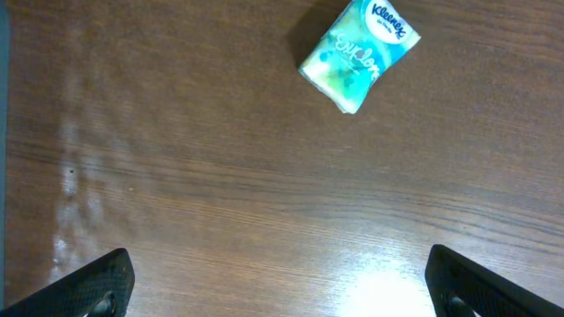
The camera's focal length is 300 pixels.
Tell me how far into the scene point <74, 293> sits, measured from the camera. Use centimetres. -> About 7.0 cm
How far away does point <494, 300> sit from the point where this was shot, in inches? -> About 2.6 in
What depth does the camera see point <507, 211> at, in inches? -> About 10.8 in
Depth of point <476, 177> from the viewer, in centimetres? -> About 26.7 cm
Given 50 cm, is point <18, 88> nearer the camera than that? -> Yes
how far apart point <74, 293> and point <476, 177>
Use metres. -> About 0.298 m
